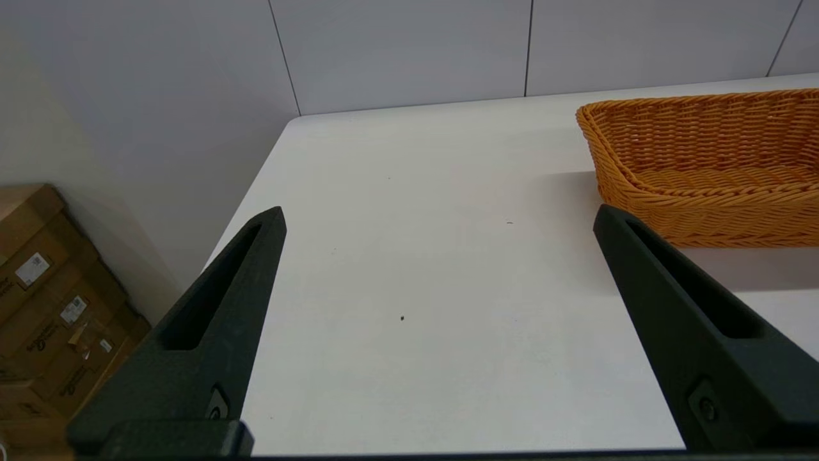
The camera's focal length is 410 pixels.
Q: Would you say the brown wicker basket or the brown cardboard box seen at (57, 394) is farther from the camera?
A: the brown cardboard box
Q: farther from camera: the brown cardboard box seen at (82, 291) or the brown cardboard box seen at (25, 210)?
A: the brown cardboard box seen at (82, 291)
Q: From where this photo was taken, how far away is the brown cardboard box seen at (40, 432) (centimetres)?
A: 98.3 centimetres
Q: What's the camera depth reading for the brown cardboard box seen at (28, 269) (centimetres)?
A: 84.8 centimetres
